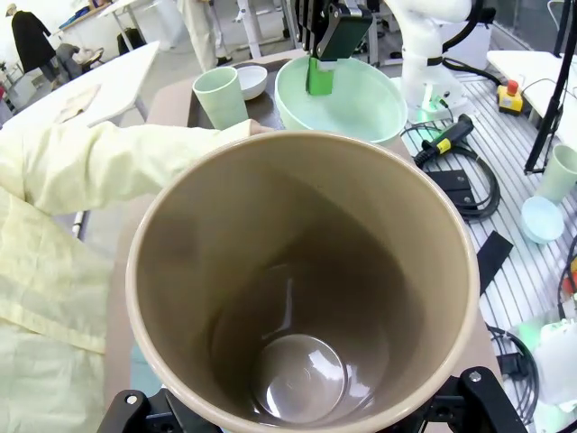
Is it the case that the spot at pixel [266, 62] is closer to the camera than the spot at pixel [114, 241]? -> yes
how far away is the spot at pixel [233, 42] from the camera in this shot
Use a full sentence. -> The spot at pixel [233, 42] is at a depth of 312.7 centimetres.
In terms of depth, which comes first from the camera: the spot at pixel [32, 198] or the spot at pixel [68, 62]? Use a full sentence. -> Measured from the camera, the closer of the spot at pixel [32, 198] and the spot at pixel [68, 62] is the spot at pixel [32, 198].
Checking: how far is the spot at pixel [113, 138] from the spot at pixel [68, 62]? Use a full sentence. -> As the crow flies, the spot at pixel [113, 138] to the spot at pixel [68, 62] is 371.1 centimetres.
